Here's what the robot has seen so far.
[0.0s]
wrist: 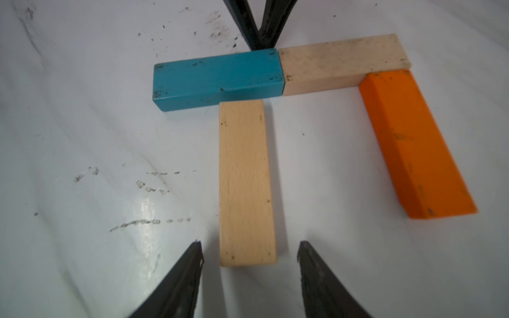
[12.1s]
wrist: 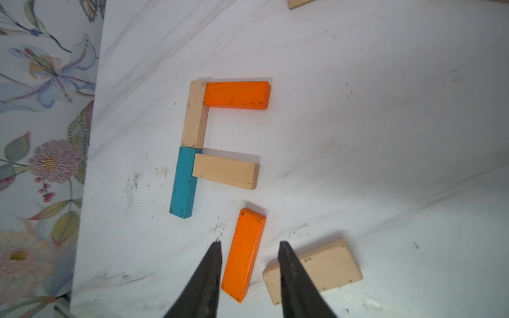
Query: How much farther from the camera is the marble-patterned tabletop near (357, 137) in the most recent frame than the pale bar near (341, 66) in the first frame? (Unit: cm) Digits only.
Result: 4.9
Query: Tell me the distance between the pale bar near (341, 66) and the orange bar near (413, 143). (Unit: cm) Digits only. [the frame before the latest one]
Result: 6.4
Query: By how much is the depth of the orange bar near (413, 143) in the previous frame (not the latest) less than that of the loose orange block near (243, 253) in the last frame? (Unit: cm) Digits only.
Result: 9.4
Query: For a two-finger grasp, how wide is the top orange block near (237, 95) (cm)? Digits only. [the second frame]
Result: 3.1
